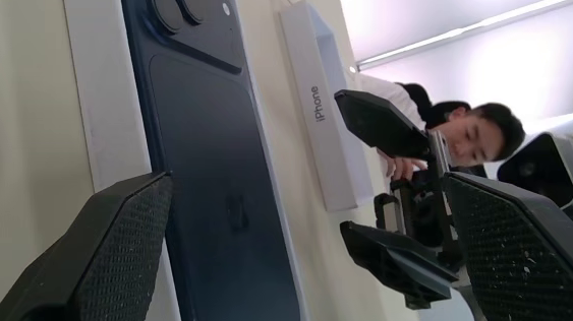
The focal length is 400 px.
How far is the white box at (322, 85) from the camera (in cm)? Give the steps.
True size ≈ 19.1 cm
Edge pixels: (302, 1), (352, 207)
Size in the image = sqrt((352 - 302)^2 + (207 - 1)^2) = 212 px
Depth = focal length * true size / size in the image = 400 * 19.1 / 212 = 36.0 cm
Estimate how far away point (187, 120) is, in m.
0.14
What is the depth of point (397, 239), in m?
0.18
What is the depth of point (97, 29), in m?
0.12
